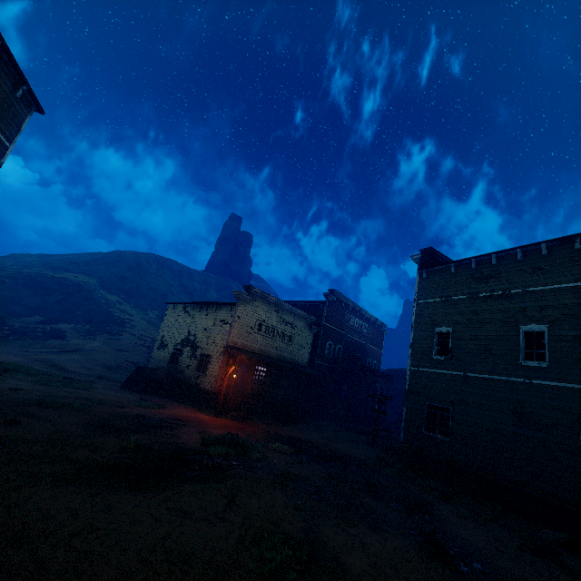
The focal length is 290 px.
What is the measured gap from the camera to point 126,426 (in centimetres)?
1115

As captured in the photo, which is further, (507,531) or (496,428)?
(496,428)

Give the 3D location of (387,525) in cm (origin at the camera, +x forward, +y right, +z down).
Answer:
(771, 256, 623)

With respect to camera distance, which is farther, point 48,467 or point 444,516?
point 444,516

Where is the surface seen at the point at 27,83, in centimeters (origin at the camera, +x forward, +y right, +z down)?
(1066, -965, -758)

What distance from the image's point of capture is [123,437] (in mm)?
9703

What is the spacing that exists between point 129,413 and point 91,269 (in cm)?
5522

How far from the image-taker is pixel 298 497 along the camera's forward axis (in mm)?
8016

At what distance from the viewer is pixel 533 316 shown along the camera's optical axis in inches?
494

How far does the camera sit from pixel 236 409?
18672 millimetres

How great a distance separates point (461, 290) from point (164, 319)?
79.1ft

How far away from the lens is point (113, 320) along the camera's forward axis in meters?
41.5

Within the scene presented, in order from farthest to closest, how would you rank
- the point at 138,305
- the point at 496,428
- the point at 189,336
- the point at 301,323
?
the point at 138,305 → the point at 301,323 → the point at 189,336 → the point at 496,428

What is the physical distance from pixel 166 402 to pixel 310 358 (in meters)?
15.1

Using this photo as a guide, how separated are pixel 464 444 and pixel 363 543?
927 cm

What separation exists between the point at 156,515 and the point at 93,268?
6407 centimetres

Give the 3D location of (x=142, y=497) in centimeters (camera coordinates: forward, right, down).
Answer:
(624, -317, 444)

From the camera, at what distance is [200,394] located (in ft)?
67.3

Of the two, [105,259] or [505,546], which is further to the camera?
[105,259]

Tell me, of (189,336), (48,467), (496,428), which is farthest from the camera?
(189,336)

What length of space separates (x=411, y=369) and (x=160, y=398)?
15.6 meters

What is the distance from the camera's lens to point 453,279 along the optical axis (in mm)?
16266

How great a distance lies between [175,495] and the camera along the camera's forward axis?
661 cm
